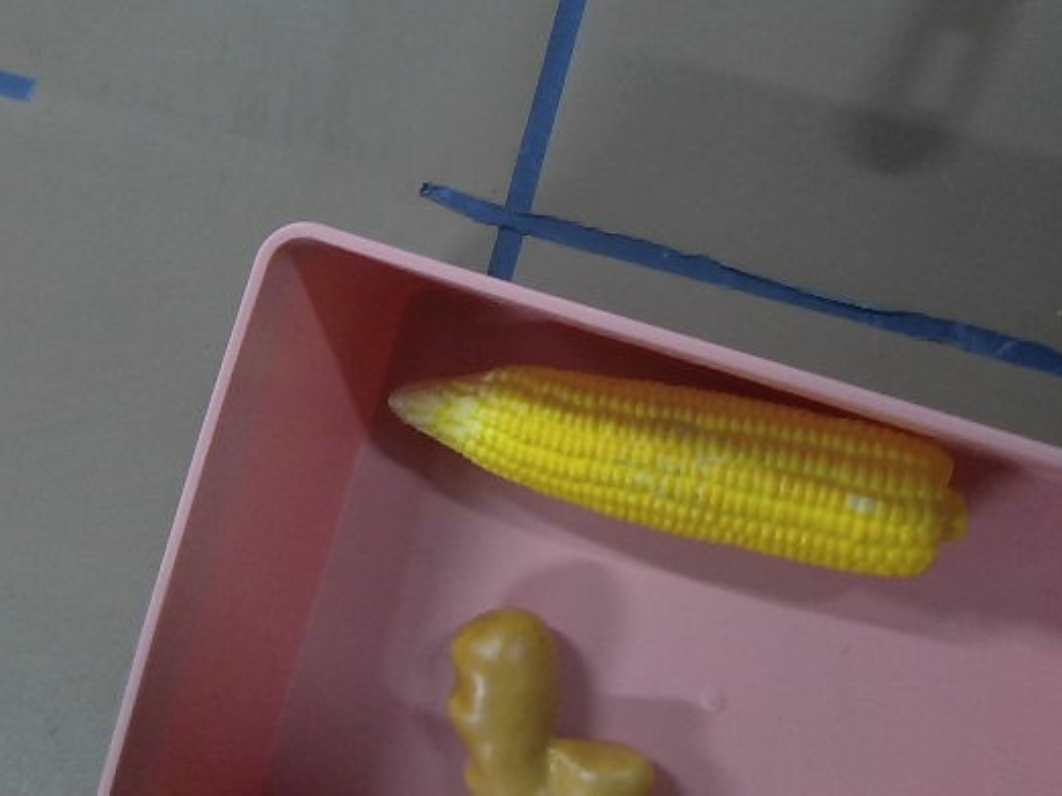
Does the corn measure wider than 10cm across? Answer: No.
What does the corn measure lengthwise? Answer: 18.9cm.
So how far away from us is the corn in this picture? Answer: 28.6cm.
